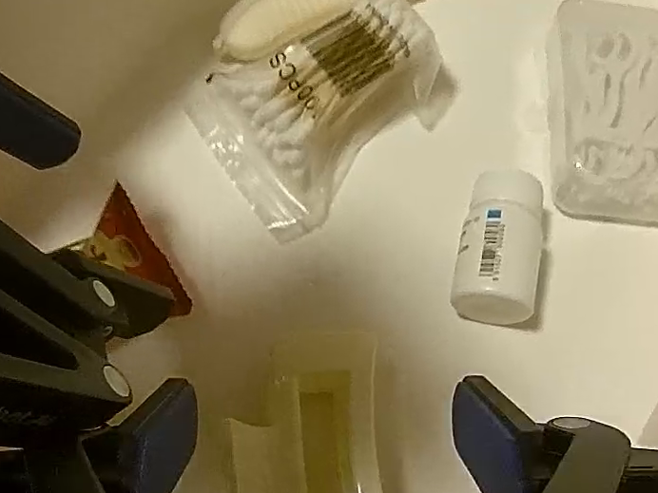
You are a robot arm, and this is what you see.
Work out how long the small white bottle at (500,248) is. Use centimeters. Answer in JSON. Answer: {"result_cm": 5.2}
Which is closer: the cream plastic clip at (319,476), the red snack packet at (129,243)? Answer in JSON. Answer: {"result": "cream plastic clip"}
